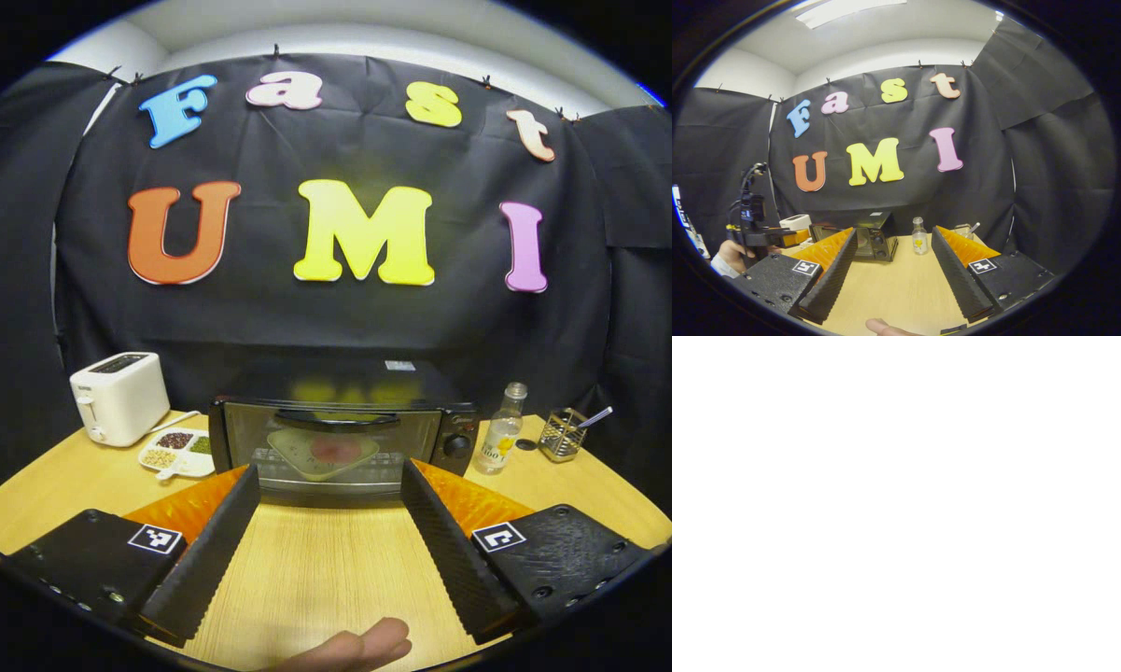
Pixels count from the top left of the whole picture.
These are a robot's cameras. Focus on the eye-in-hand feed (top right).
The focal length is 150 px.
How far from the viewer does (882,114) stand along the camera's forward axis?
962 millimetres

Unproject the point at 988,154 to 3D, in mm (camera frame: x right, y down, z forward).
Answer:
(597, -106, 847)

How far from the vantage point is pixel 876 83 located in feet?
3.273

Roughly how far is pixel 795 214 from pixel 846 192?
0.550 meters

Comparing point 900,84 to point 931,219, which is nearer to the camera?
point 931,219

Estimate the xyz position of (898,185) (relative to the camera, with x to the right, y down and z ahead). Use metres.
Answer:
(0.016, 0.123, 0.904)

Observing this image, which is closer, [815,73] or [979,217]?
[979,217]

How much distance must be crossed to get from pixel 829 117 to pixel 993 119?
1191mm

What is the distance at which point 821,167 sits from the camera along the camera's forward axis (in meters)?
0.973

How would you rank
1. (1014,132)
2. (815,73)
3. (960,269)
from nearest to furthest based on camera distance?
1. (960,269)
2. (1014,132)
3. (815,73)

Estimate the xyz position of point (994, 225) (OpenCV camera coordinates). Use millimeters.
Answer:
(662, 434, 794)

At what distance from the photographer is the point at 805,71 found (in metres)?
1.442

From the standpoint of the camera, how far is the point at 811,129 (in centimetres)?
101.0

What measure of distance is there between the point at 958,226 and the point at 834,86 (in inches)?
55.55

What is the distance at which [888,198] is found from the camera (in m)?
0.906

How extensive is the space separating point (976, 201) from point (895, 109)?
2.816 ft

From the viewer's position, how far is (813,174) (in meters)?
0.980

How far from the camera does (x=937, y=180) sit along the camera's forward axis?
2.869 feet

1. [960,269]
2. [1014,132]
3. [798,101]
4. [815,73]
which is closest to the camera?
[960,269]

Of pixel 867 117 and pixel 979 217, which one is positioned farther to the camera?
pixel 867 117

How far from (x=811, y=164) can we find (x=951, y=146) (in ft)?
3.202

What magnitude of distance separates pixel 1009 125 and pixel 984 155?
0.298 m

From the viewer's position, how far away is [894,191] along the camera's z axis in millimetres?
904
